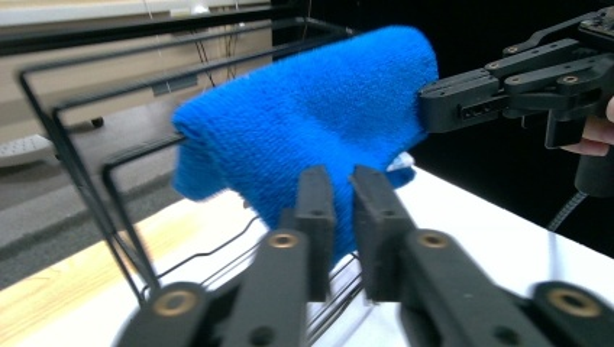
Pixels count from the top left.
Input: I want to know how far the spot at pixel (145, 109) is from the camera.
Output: roughly 195.4 centimeters
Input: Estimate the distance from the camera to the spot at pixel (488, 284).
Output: roughly 5.5 centimeters
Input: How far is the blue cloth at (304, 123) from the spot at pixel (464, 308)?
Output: roughly 10.4 centimeters
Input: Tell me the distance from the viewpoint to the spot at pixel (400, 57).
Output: roughly 17.5 centimeters
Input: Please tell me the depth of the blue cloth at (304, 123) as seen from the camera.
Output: roughly 14.1 centimeters
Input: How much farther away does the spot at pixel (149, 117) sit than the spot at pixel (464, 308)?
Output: roughly 182.6 centimeters
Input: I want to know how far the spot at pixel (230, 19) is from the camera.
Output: roughly 106.8 centimeters
